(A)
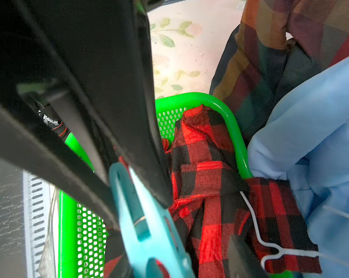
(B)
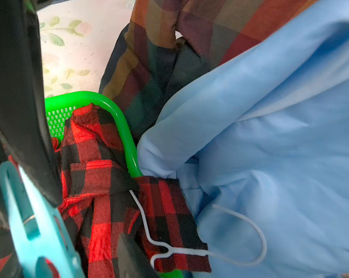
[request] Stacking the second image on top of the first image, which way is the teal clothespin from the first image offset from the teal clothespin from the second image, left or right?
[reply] right
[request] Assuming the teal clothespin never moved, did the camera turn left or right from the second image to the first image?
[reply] left
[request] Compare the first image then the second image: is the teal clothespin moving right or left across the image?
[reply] left
